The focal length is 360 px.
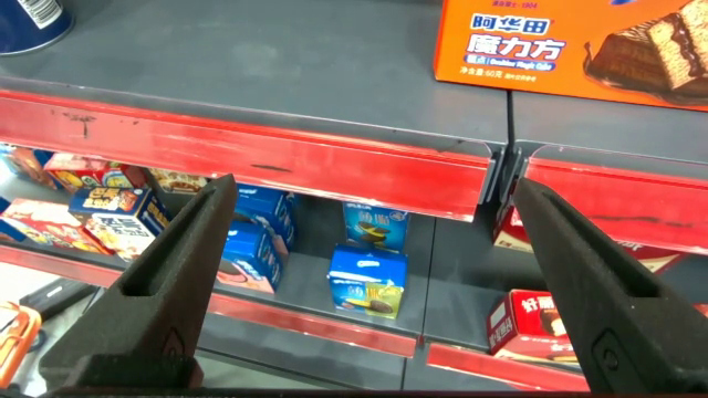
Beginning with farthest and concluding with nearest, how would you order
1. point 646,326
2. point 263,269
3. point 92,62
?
1. point 263,269
2. point 92,62
3. point 646,326

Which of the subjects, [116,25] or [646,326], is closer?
[646,326]

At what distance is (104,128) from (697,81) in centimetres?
35.3

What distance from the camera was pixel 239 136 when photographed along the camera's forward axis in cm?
22.2

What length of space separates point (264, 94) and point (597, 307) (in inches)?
8.13

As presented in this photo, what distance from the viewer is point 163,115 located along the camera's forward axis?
9.05 inches

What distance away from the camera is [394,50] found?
25.0 cm

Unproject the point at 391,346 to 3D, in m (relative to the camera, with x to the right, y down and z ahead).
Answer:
(0.063, 0.234, 0.568)

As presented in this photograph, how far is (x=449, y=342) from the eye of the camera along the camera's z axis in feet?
1.782

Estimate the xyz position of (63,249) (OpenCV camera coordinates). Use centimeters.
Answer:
(-52.5, 9.4, 65.9)

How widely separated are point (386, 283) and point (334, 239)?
19.0 centimetres

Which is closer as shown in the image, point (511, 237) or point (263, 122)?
point (263, 122)

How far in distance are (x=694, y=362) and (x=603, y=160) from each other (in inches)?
6.02

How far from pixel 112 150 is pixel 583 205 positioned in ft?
0.996

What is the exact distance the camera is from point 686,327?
0.069 m

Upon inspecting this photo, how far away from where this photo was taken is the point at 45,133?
0.261 m

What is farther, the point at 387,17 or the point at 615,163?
the point at 387,17

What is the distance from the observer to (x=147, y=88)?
240 mm

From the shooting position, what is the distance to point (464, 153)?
0.645 ft

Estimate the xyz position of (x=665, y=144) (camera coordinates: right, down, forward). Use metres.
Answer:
(0.166, -0.028, 0.189)

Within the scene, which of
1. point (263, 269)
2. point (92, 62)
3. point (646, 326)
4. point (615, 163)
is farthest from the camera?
point (263, 269)

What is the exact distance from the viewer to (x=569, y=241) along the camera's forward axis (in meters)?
0.092

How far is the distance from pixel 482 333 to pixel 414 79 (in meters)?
0.449
